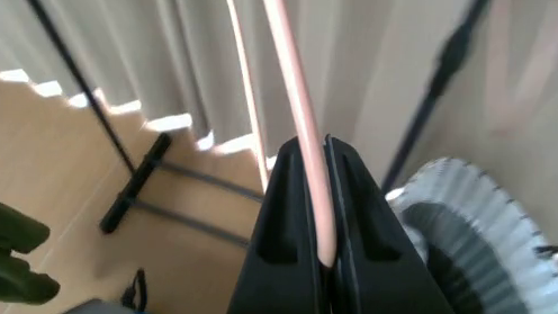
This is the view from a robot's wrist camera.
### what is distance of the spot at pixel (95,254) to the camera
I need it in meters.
Around 1.077m.

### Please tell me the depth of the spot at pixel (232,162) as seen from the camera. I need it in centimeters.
Around 121.9cm.

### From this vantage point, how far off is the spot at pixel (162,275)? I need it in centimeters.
Around 104.7cm.

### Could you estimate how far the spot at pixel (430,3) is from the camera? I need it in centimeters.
Around 64.0cm.

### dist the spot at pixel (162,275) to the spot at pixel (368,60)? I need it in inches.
Around 31.5in.

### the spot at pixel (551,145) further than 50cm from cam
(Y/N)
Y.

